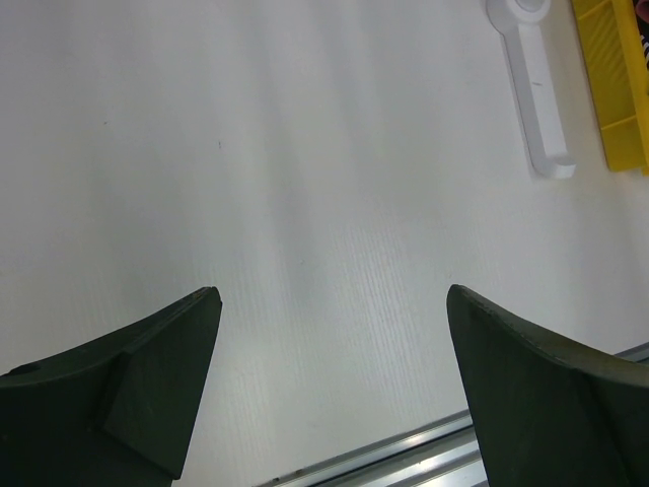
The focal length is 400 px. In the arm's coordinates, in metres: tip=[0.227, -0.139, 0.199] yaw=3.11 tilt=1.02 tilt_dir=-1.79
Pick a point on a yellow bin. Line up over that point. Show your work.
Yellow bin: at (609, 35)
Going straight down, the gripper lands at: (268, 293)
Error right in the picture ≈ 0.337 m
Error up in the picture ≈ 0.264 m
Picture right, in the arm's axes = (cos(yaw), sin(yaw)) = (cos(3.11), sin(3.11)) = (-1.000, 0.032)
Picture up, in the arm's axes = (-sin(yaw), cos(yaw)) = (-0.032, -1.000)
Move = error right × picture right + error up × picture up = 0.337 × (-1.000, 0.032) + 0.264 × (-0.032, -1.000) = (-0.345, -0.253) m
Target = tip + move = (0.227, -0.139) + (-0.345, -0.253) = (-0.118, -0.392) m
Distance to move = √((-0.345)² + (-0.253)²) = 0.428 m
Lined up before moving (within 0.02 m)? 0.428 ≥ 0.02, so no
